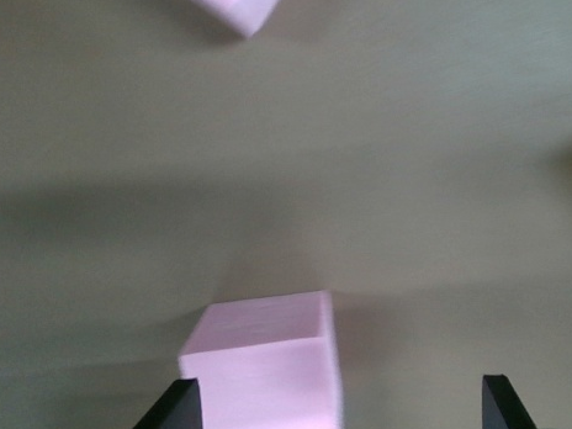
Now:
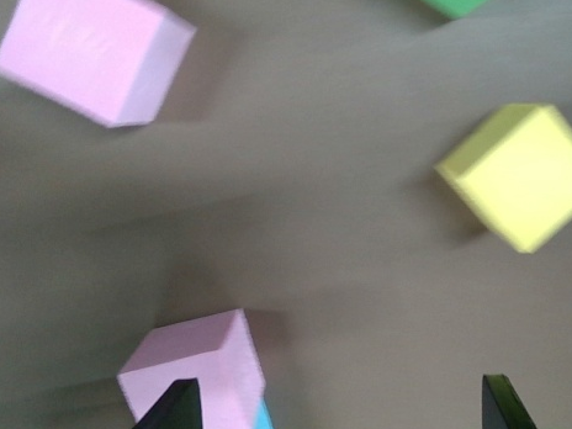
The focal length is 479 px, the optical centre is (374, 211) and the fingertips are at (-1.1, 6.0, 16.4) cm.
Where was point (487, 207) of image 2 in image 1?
out of view
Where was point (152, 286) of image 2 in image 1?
[221, 248]
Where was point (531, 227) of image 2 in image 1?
out of view
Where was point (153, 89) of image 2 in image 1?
out of view
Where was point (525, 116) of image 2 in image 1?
out of view
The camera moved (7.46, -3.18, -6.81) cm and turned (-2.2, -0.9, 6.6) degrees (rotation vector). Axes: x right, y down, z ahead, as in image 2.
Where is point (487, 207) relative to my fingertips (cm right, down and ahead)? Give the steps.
In image 1: out of view, so can't triangulate
Depth by eye ≈ 27.0 cm
Right of the camera = (x - centre x) * depth / focal length = (487 - 374) * 27.0 / 479 = 6.4 cm
Down from the camera = (y - centre y) * depth / focal length = (207 - 211) * 27.0 / 479 = -0.2 cm
Offset = (right, down, depth) - fingertips = (6.4, -0.2, 27.0) - (-1.1, 6.0, 16.4) = (7.5, -6.2, 10.6) cm
Would closing now pinch that exact spot? no
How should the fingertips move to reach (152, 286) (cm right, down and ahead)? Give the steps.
In image 1: (221, 248)
Lens distortion: small
Corrected for the turn = (221, 248) rotated by (2.2, 0.9, -6.6) degrees = (234, 246)
Parallax in x = 234 - 152 = 82 px
Pixels from centre = 234 - 374 = -140 px
Depth = (focal length * move right - pixels from centre * move ahead) / parallax = (479 * 7.46 - (-140) * (-6.81)) / 82 = (3573.34 - 953.4) / 82 = 2619.94 / 82 = 32.0 cm
Right of the camera ≈ -15.0 cm
Down from the camera ≈ 5.1 cm
Offset = (right, down, depth) - fingertips = (-15.0, 5.1, 32.0) - (-1.1, 6.0, 16.4) = (-13.9, -0.9, 15.6) cm
Would closing now pinch that exact spot? no
